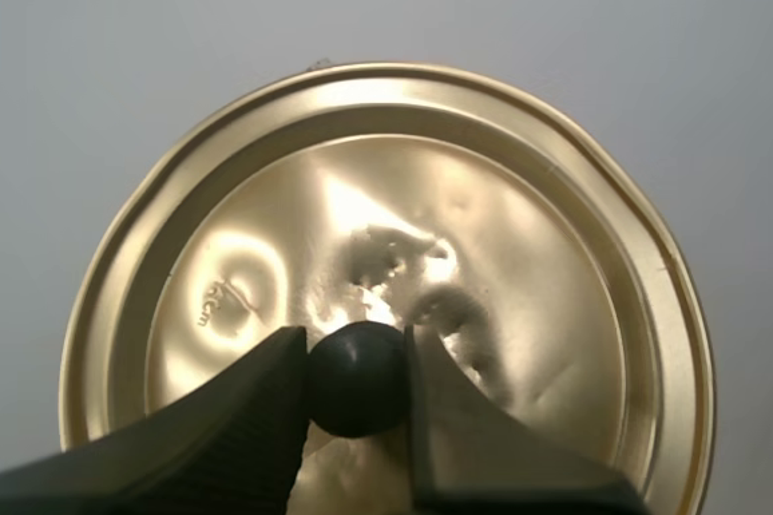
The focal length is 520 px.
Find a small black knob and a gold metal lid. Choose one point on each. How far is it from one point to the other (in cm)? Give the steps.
Small black knob: at (356, 367), depth ≈ 11.5 cm
Gold metal lid: at (397, 194), depth ≈ 14.4 cm
Offset in the image plane ≈ 4.1 cm
Depth offset = 14.4 − 11.5 = 2.9 cm
Straight-line distance = √(offset in the image plane² + depth offset²) = √(4.1² + 2.9²) = 5.0 cm
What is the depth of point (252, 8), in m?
0.26
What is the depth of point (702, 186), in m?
0.23
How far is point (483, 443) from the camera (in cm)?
6.9
